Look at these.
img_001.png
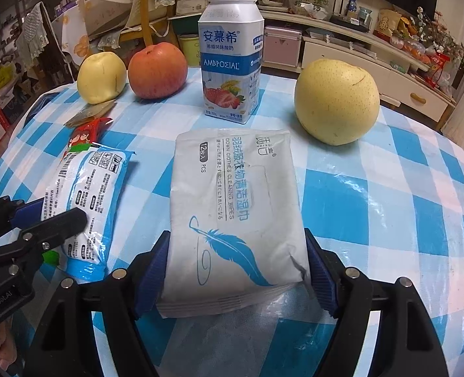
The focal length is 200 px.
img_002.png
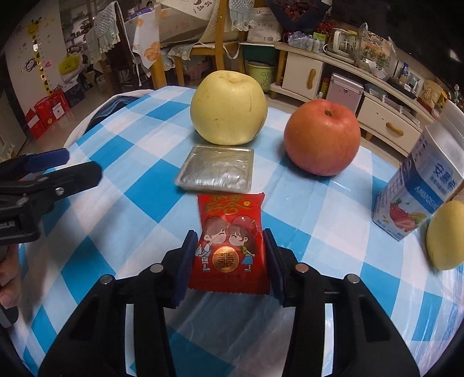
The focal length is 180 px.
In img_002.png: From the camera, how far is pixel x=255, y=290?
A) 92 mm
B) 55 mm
A
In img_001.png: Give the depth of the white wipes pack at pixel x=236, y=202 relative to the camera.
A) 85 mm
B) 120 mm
B
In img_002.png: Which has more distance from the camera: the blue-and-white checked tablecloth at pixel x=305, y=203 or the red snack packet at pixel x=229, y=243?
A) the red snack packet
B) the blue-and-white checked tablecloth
B
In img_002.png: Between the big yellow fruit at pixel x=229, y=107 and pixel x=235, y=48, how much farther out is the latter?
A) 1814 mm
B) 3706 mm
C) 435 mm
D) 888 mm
D
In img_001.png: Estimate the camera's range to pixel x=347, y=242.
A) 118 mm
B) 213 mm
A
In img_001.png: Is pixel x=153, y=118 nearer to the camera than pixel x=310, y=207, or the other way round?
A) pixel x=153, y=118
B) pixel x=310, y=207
B
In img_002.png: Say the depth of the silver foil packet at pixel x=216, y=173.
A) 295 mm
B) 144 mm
B
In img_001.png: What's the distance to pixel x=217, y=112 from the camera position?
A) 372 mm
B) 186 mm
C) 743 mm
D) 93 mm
B
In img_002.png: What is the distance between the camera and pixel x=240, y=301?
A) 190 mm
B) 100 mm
B
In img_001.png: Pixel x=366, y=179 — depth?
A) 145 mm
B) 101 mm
A
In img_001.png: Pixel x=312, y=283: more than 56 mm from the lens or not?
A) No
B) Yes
B
